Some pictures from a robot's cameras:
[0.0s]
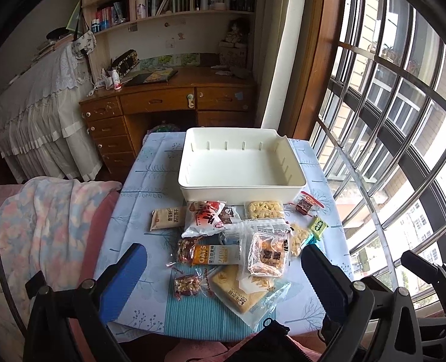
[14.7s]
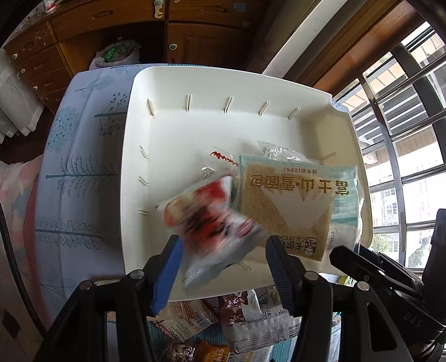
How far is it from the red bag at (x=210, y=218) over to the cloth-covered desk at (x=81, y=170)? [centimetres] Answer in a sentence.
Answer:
The estimated distance from the cloth-covered desk at (x=81, y=170) to the red bag at (x=210, y=218) is 20.3 cm.
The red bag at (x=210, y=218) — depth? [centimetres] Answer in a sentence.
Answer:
From the viewpoint of this photo, the red bag at (x=210, y=218) is 16.1 cm away.
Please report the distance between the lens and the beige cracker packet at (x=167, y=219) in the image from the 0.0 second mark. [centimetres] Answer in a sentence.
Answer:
The distance between the lens and the beige cracker packet at (x=167, y=219) in the image from the 0.0 second mark is 41.3 cm.
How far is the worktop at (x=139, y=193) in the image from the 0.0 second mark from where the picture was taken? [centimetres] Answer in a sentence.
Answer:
The picture puts the worktop at (x=139, y=193) in the image from the 0.0 second mark at a depth of 48.8 cm.
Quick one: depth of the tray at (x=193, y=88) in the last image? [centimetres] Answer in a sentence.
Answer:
Relative to the camera, the tray at (x=193, y=88) in the last image sits at a depth of 21.9 cm.
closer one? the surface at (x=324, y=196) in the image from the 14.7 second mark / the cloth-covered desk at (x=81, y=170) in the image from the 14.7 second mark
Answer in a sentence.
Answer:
In the depth comparison of the surface at (x=324, y=196) in the image from the 14.7 second mark and the cloth-covered desk at (x=81, y=170) in the image from the 14.7 second mark, the closer one is the surface at (x=324, y=196) in the image from the 14.7 second mark.
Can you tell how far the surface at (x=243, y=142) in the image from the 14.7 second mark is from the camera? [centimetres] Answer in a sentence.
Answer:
Judging by eye, the surface at (x=243, y=142) in the image from the 14.7 second mark is 27.2 cm from the camera.
